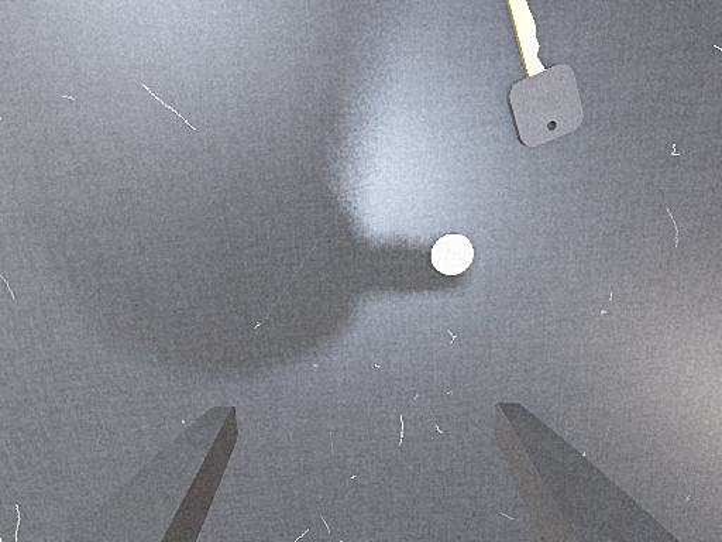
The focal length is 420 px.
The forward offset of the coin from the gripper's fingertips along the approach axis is 9.8 cm.
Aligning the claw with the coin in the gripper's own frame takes 4.1 cm right and 1.8 cm up.
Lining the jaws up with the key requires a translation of 7.3 cm right and 9.0 cm up.
